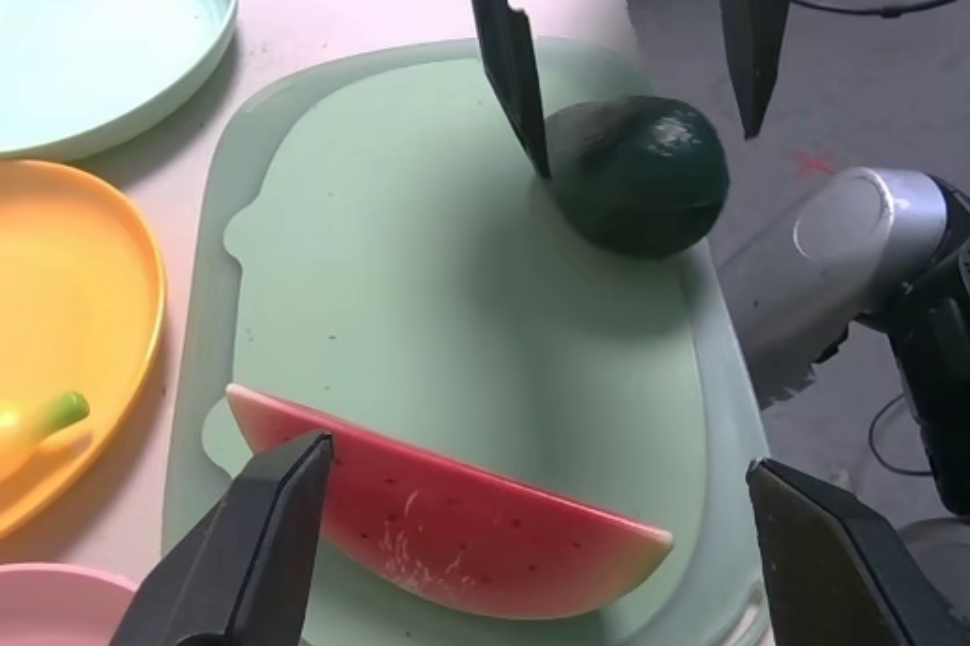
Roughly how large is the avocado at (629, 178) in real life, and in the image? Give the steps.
Actual size ≈ 6.5 cm
Edges: (549, 183), (726, 172)
Size in the image = √((726 - 549)² + (183 - 172)²) = 177 px
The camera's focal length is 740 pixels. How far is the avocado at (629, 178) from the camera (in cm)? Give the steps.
Depth = focal length × actual size / size in the image = 740 × 6.5 / 177 = 27.2 cm
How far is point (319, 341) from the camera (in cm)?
27.0
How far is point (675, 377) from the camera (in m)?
0.248
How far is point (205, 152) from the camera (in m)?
0.334
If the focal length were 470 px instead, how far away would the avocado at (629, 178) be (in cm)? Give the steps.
Depth = focal length × actual size / size in the image = 470 × 6.5 / 177 = 17.3 cm
